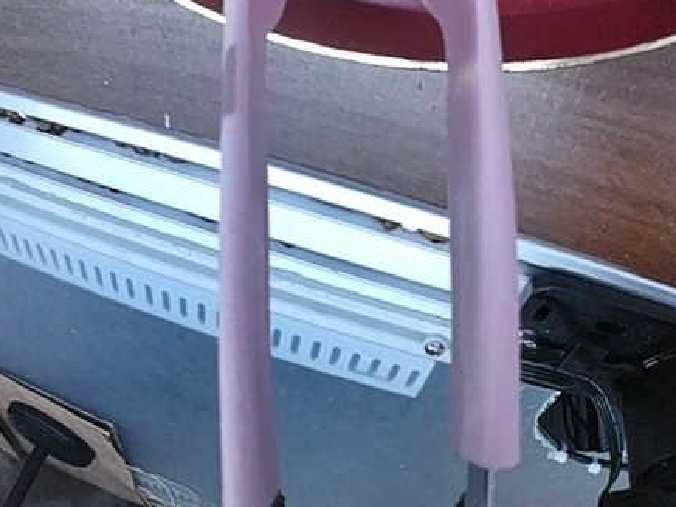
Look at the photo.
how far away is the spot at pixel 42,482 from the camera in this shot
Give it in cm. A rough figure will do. 68 centimeters
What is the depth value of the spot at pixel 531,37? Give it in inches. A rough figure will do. 5 inches
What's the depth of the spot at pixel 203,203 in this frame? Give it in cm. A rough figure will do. 24 centimeters
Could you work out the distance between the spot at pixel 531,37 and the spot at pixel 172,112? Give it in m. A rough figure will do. 0.14 meters
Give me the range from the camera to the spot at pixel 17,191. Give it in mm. 258 millimeters
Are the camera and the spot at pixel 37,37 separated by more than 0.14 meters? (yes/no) yes
